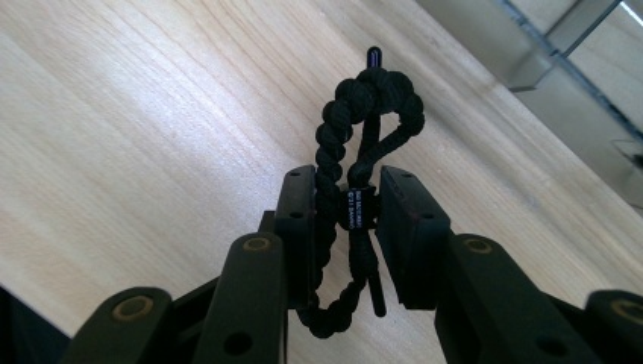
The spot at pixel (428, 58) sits 117 mm from the camera.
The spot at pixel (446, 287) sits 73 mm from the camera.
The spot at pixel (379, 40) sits 117 mm from the camera.
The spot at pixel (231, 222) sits 134 mm from the camera.
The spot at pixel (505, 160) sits 123 mm from the camera.
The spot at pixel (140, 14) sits 119 mm from the camera.
